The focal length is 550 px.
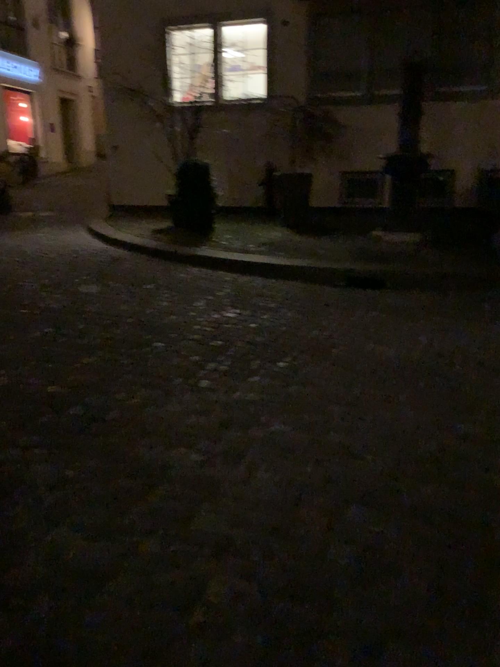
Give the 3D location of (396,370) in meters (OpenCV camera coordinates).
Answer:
(0.87, 0.26, 3.28)

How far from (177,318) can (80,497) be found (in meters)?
2.28

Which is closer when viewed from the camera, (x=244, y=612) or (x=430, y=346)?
(x=244, y=612)

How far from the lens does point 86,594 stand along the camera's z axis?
1693mm

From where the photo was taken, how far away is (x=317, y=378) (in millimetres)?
3193

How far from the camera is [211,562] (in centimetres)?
177

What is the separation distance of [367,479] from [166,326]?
2.26m

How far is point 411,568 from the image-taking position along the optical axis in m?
1.76

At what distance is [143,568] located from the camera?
1777 mm

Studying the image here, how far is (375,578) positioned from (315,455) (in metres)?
0.72

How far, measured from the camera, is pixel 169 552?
1.84 meters

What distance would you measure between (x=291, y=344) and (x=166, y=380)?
957 millimetres

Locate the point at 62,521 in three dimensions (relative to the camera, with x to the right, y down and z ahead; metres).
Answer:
(-0.68, 0.71, 2.02)

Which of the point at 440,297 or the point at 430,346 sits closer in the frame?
the point at 430,346

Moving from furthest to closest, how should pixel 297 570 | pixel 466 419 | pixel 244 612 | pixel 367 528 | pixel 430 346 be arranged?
1. pixel 430 346
2. pixel 466 419
3. pixel 367 528
4. pixel 297 570
5. pixel 244 612

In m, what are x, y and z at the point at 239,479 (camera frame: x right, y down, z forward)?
(-0.04, 0.62, 2.25)

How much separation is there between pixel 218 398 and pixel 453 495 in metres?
1.29

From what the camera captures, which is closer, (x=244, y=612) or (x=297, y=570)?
(x=244, y=612)

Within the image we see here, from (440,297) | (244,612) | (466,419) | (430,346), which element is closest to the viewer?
(244,612)

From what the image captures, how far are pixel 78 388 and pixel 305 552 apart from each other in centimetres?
175

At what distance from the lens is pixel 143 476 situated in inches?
89.3

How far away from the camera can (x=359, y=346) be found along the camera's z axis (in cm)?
367

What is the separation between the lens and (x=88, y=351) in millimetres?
3615
